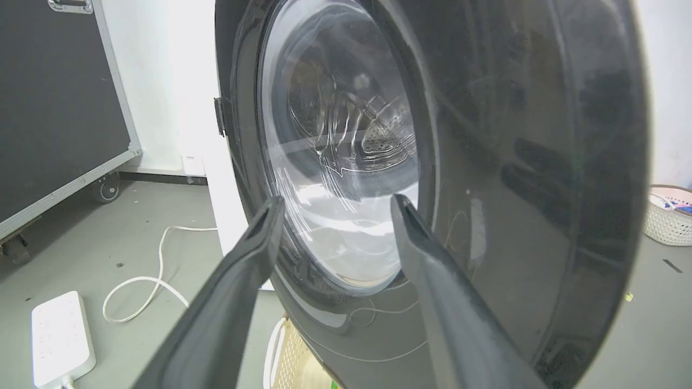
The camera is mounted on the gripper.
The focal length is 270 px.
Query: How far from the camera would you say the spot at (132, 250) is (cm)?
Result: 79.9
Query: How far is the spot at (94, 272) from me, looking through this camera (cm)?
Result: 71.8
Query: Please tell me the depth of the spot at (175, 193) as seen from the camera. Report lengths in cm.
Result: 109.6
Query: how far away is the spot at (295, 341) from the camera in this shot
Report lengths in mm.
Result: 485
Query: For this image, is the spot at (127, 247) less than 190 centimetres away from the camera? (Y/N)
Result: Y.
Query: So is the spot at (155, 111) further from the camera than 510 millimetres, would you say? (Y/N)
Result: Y.
